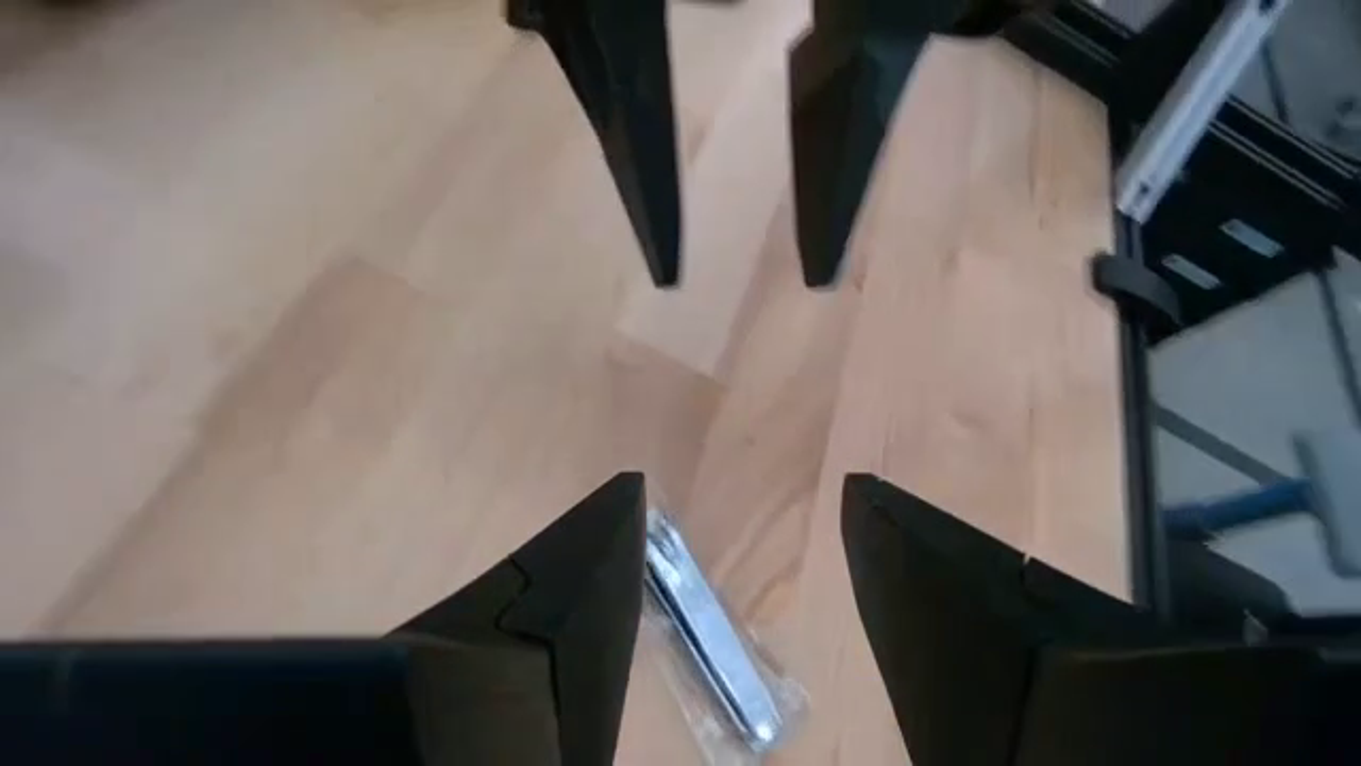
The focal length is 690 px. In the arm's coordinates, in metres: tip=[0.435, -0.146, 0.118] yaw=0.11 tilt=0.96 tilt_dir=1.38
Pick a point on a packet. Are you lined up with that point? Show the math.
Packet: at (713, 641)
Spot straight below the gripper: (566, 646)
Offset right in the image ≈ 0.043 m
Offset up in the image ≈ 0.002 m
Image right, in the arm's axes = (cos(yaw), sin(yaw)) = (cos(0.11), sin(0.11)) = (0.994, 0.110)
Image up, in the arm's axes = (-sin(yaw), cos(yaw)) = (-0.110, 0.994)
Move = offset right × image right + offset up × image up = 0.043 × (0.994, 0.110) + 0.002 × (-0.110, 0.994) = (0.043, 0.007) m
Goal = tip + move = (0.435, -0.146) + (0.043, 0.007) = (0.478, -0.139) m
Length of the move = √(0.043² + 0.007²) = 0.044 m
Lined up (within 0.02 m)? 0.044 ≥ 0.02, so no
